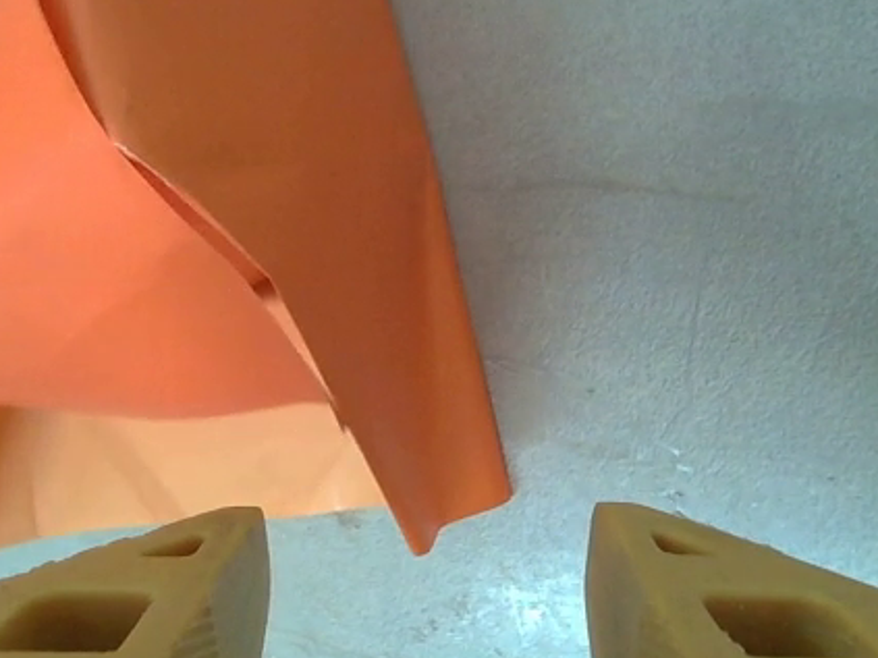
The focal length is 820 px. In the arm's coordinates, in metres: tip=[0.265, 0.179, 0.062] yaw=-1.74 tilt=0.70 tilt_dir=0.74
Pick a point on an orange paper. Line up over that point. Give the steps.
Orange paper: pixel (71, 335)
Where the gripper would land: (602, 435)
Error right in the picture ≈ -0.061 m
Error up in the picture ≈ 0.019 m
Picture right, in the arm's axes = (cos(yaw), sin(yaw)) = (cos(-1.74), sin(-1.74)) = (-0.168, -0.986)
Picture up, in the arm's axes = (-sin(yaw), cos(yaw)) = (0.986, -0.168)
Move = error right × picture right + error up × picture up = -0.061 × (-0.168, -0.986) + 0.019 × (0.986, -0.168) = (0.029, 0.057) m
Goal = tip + move = (0.265, 0.179) + (0.029, 0.057) = (0.294, 0.236) m
Length of the move = √(0.029² + 0.057²) = 0.064 m
Lined up already (within 0.02 m)? 0.064 ≥ 0.02, so no
